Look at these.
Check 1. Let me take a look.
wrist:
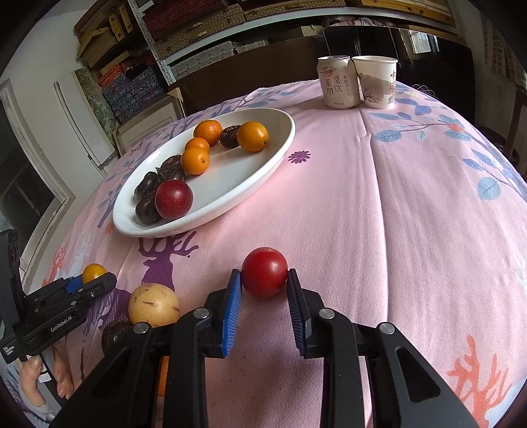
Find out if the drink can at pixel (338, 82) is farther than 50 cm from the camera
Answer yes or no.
No

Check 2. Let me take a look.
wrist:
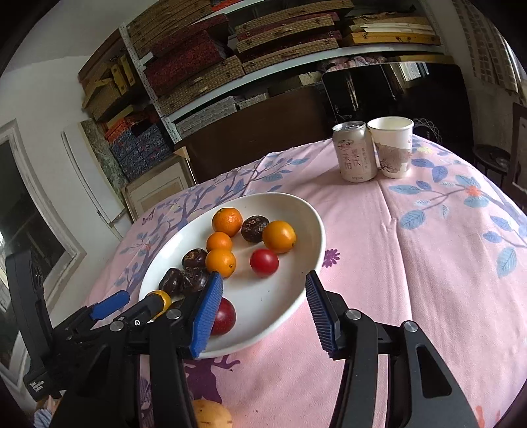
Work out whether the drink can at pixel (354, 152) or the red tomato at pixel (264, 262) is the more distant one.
drink can

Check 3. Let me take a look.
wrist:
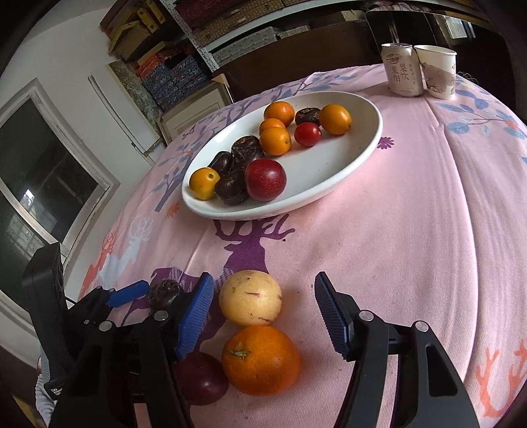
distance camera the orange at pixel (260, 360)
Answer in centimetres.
8.5

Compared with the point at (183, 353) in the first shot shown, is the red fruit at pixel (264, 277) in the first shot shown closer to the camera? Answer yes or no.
No

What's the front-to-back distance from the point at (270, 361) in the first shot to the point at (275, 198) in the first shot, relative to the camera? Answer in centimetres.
8.5

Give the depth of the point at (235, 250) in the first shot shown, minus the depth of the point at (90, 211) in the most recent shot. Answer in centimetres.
-80.7

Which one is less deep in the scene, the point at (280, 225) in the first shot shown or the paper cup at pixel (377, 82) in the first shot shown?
point at (280, 225) in the first shot shown

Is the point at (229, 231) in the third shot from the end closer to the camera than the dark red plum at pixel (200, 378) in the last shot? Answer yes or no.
No

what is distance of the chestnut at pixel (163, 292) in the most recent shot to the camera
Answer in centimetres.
16.0

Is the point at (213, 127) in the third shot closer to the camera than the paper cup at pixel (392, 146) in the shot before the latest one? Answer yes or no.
No

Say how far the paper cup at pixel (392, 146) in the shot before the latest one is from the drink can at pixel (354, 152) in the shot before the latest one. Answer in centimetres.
5.9

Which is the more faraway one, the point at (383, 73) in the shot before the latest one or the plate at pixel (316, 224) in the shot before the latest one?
point at (383, 73) in the shot before the latest one

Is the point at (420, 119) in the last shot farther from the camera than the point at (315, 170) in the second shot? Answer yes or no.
No

